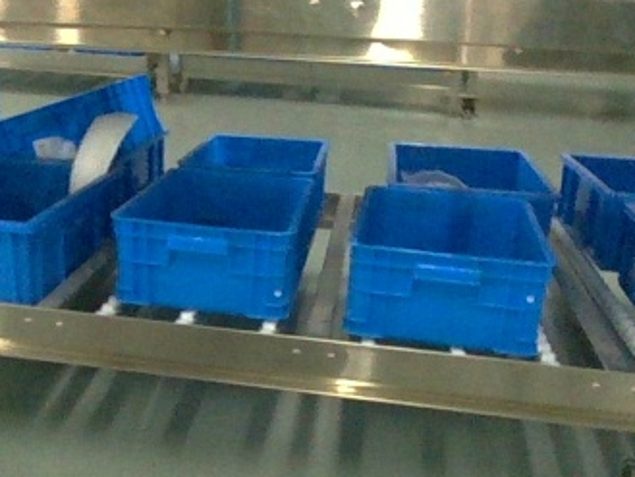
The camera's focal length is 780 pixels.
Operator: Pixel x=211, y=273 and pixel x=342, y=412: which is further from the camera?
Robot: Pixel x=342, y=412.
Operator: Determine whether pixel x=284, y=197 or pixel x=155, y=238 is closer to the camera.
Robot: Pixel x=155, y=238.
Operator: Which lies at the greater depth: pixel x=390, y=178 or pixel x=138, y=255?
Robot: Pixel x=390, y=178.
